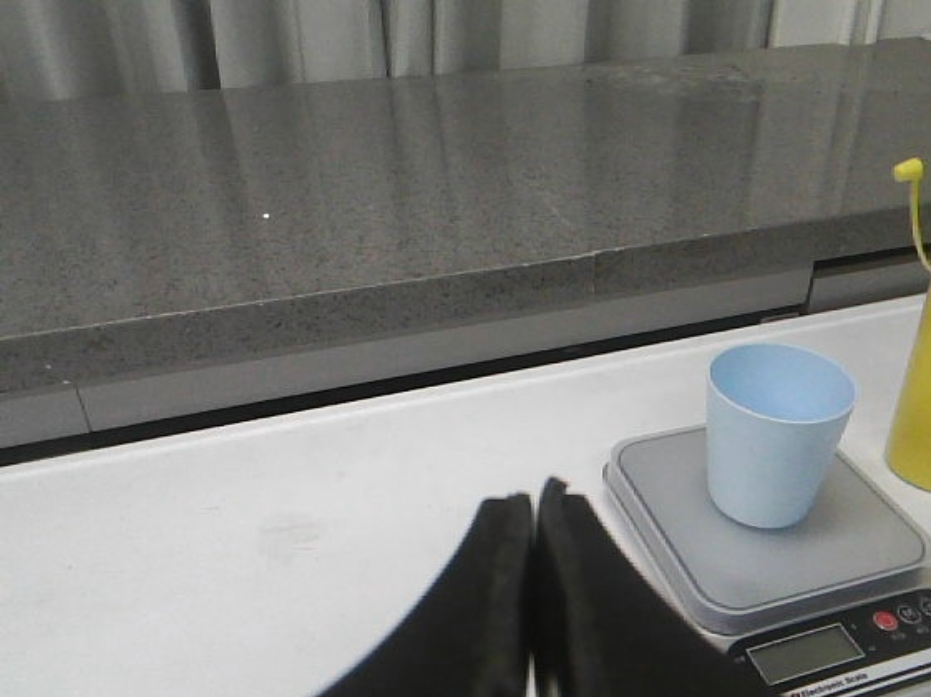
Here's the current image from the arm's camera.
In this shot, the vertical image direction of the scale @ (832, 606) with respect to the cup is down.
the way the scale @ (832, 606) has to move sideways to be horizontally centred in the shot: left.
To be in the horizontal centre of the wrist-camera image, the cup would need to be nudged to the left.
